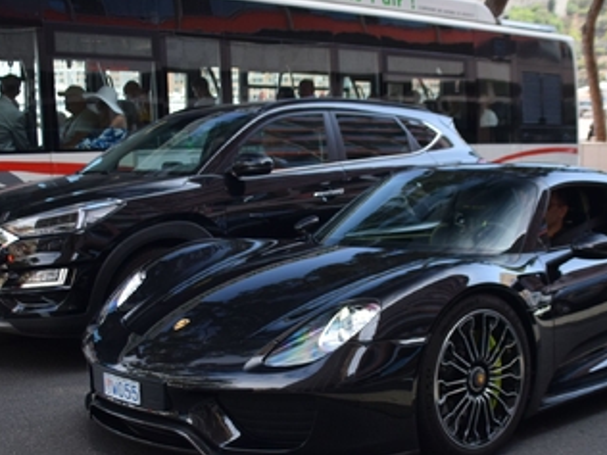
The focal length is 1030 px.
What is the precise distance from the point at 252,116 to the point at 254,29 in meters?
3.93

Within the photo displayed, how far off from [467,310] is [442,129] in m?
4.67

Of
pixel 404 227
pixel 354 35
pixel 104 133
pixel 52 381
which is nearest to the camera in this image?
pixel 404 227

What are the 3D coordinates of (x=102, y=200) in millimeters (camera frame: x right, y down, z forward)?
(-1322, -174, 6926)

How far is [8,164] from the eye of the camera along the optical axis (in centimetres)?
954

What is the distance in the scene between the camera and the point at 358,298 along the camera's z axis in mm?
4390

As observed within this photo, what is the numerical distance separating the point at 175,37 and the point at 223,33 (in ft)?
2.02

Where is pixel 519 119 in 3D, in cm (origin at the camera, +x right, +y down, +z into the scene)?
(316, -157, 1496)

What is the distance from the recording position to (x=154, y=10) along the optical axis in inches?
418

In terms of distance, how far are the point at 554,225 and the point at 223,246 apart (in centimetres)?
183

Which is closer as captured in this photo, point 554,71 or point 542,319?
point 542,319

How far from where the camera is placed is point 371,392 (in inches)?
165

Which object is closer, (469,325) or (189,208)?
(469,325)

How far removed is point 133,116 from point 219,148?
324 centimetres

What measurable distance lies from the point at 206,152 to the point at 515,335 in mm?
3420

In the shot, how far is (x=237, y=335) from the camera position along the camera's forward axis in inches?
173

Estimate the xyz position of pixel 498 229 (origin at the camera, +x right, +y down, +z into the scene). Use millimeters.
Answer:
(993, 9, 5193)

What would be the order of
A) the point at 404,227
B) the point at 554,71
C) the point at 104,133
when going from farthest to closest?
the point at 554,71 > the point at 104,133 > the point at 404,227

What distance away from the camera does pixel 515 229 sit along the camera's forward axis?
5180 mm

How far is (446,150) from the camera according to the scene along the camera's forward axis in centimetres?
891

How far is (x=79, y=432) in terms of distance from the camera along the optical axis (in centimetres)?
524

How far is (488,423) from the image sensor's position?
466 centimetres

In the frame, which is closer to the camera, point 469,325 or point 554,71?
point 469,325
